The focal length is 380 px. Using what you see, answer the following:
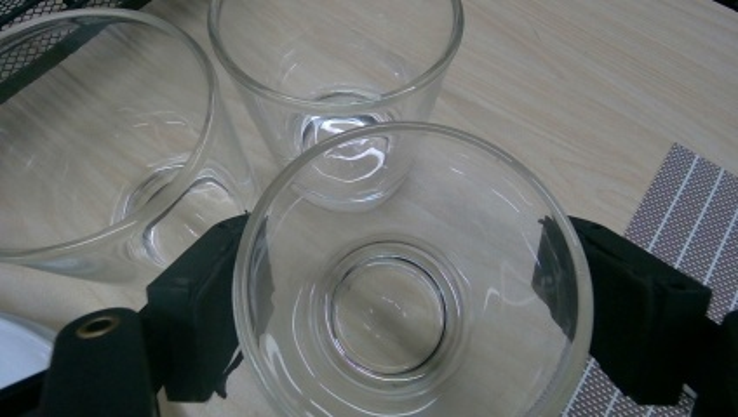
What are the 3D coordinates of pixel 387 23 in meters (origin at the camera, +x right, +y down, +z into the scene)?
(0.011, -0.109, 0.223)

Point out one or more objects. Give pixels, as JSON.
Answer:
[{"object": "clear glass", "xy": [409, 278]}]

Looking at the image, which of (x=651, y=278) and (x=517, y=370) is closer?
(x=651, y=278)

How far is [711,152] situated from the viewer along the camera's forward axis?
0.193m

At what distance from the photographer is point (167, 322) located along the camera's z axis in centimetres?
6.3

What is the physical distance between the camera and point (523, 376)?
0.144m

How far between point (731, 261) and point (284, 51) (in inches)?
9.59

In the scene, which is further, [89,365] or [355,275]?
[355,275]

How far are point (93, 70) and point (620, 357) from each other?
25.8 centimetres

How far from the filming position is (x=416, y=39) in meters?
0.219

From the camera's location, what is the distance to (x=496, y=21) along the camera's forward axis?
225mm

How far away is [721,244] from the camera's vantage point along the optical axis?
174mm

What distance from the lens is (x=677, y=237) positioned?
174 mm

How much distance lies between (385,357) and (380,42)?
0.552ft

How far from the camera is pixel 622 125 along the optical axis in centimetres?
19.8

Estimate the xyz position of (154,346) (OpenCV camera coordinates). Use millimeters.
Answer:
(-36, 23, 63)

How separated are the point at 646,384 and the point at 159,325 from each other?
0.086 metres
